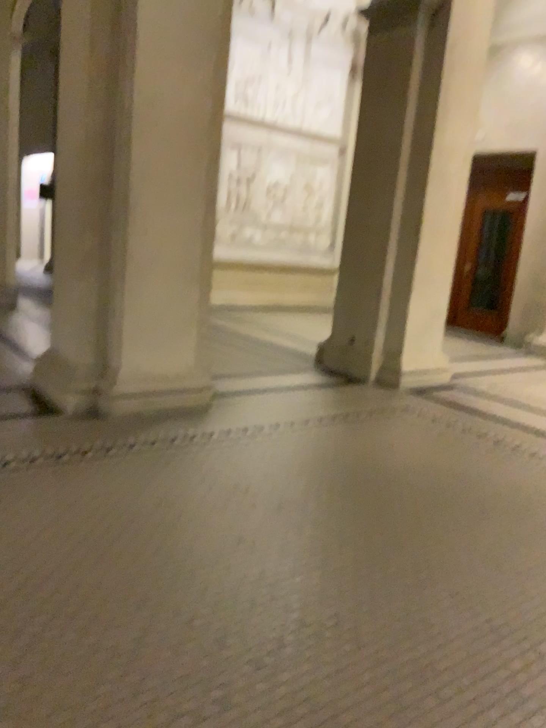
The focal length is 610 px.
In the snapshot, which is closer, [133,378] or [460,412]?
[133,378]

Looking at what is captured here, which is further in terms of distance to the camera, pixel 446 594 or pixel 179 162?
pixel 179 162

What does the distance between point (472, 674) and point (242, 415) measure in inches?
98.9

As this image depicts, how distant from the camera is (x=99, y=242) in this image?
12.2 ft

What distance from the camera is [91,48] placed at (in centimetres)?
353

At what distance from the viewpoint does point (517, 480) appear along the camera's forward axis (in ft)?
11.0

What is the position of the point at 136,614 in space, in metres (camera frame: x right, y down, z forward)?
(-0.41, 0.78, 1.86)

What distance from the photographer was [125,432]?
11.5 feet

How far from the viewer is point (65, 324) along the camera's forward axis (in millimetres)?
3740

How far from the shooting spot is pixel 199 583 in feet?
6.76

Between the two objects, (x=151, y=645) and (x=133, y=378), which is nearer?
(x=151, y=645)

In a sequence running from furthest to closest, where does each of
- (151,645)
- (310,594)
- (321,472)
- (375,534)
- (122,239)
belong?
(122,239), (321,472), (375,534), (310,594), (151,645)

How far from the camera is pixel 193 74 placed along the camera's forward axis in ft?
12.1

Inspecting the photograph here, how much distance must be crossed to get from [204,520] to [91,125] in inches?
95.1

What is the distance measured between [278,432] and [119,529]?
5.17 ft

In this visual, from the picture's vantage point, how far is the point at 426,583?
7.22ft

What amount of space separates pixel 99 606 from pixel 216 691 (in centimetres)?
50

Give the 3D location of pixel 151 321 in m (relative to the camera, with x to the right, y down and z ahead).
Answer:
(-0.76, -0.22, 3.81)

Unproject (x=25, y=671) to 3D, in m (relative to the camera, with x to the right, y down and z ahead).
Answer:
(-0.64, 0.82, 1.59)

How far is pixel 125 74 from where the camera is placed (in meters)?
3.47

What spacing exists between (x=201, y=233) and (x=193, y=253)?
0.47ft

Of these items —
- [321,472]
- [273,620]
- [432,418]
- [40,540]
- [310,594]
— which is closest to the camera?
[273,620]

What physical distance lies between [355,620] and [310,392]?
2.94 meters
